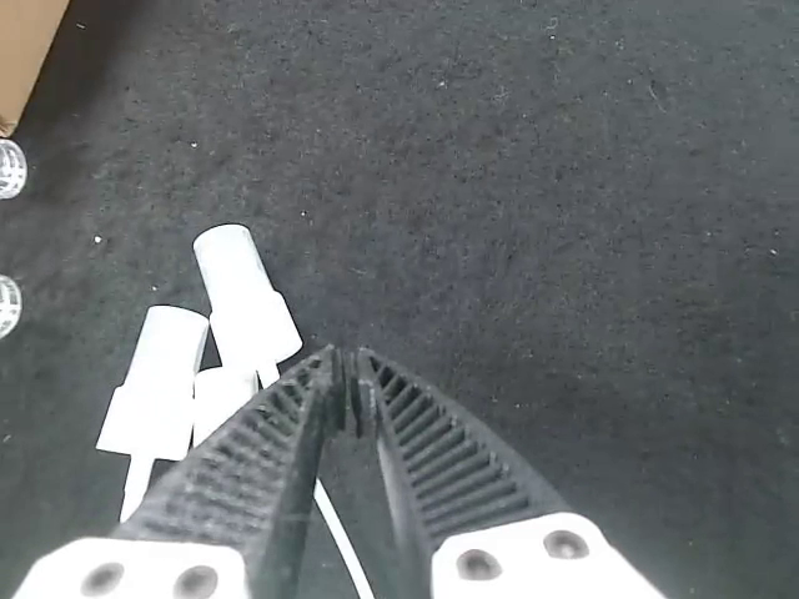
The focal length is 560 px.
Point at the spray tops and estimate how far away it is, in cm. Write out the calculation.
Position in the image: (244, 293)
Edge pixels: (210, 316), (279, 293)
Size in the image = sqrt((279 - 210)^2 + (316 - 293)^2) = 73 px
Physical size ≈ 2.0 cm
Depth = focal length * physical size / size in the image = 560 * 2.0 / 73 = 15.3 cm
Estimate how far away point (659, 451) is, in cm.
15.6
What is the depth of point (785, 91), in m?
0.194
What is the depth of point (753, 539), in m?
0.149
